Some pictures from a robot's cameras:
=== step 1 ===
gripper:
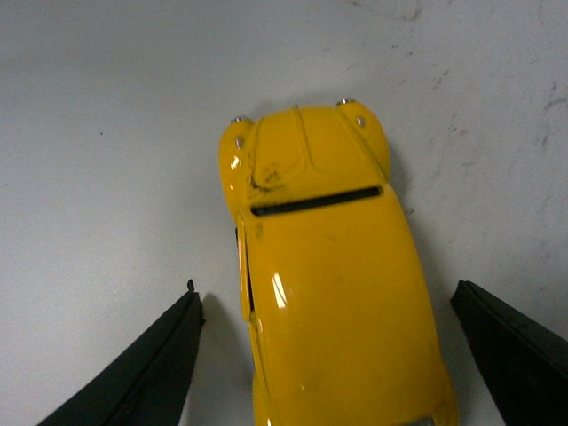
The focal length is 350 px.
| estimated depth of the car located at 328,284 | 7.9 cm |
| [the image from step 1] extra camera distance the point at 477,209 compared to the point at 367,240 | 3.0 cm |
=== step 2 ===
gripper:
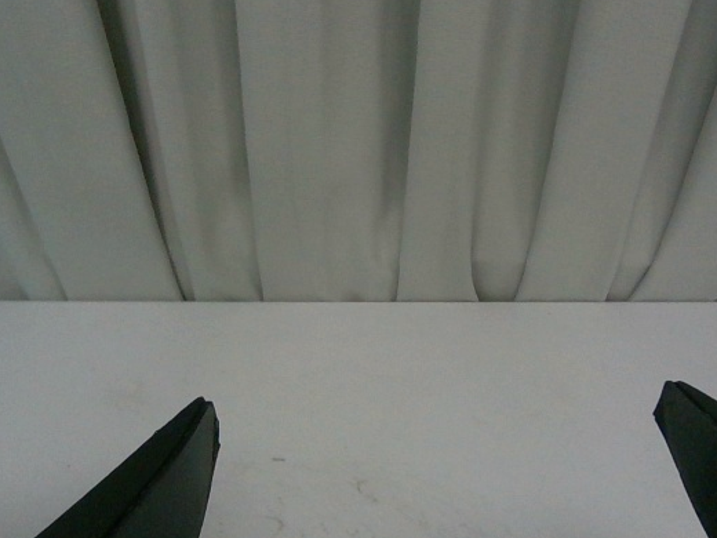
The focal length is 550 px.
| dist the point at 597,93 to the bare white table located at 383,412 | 31.7 cm |
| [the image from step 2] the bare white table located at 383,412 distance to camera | 46.2 cm |
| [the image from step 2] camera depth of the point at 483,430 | 44.0 cm |
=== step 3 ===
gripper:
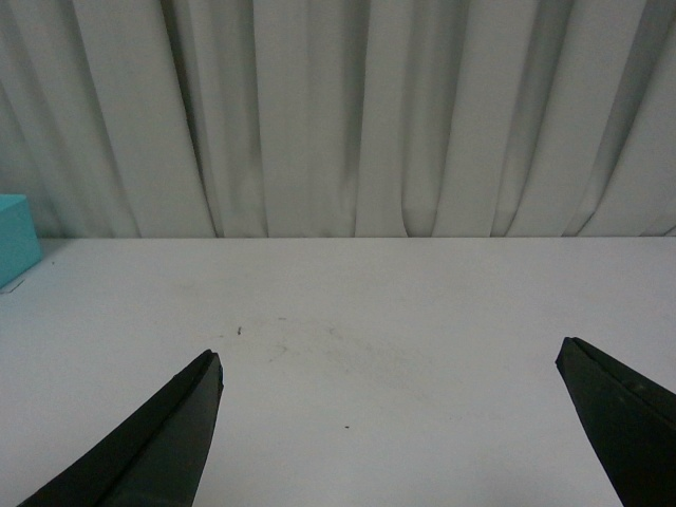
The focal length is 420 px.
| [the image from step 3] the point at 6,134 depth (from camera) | 58.7 cm |
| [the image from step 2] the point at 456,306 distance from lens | 59.5 cm |
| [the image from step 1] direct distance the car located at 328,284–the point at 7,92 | 13.3 cm |
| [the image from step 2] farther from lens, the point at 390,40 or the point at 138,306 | the point at 138,306 |
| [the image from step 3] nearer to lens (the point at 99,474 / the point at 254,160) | the point at 99,474 |
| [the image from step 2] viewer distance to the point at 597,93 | 44.4 cm |
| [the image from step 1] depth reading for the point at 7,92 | 12.5 cm |
